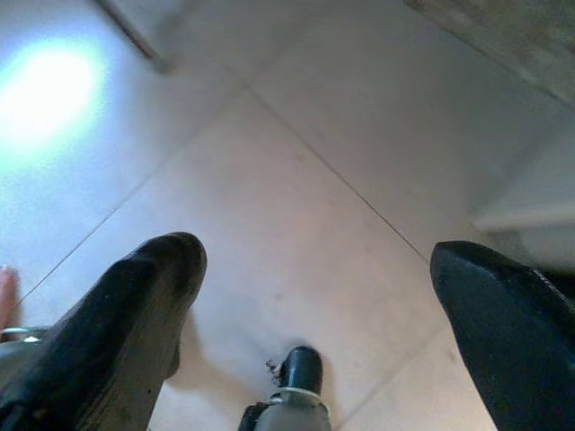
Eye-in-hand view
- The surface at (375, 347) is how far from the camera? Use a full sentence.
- From the lens, the surface at (375, 347) is about 636 mm away.
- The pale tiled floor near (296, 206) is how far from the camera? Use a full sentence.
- From the lens, the pale tiled floor near (296, 206) is about 678 mm away.
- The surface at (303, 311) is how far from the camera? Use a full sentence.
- From the lens, the surface at (303, 311) is about 652 mm away.
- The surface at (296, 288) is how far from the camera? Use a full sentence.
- From the lens, the surface at (296, 288) is about 658 mm away.
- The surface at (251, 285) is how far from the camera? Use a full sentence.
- From the lens, the surface at (251, 285) is about 663 mm away.
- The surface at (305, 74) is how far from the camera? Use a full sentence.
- From the lens, the surface at (305, 74) is about 759 mm away.
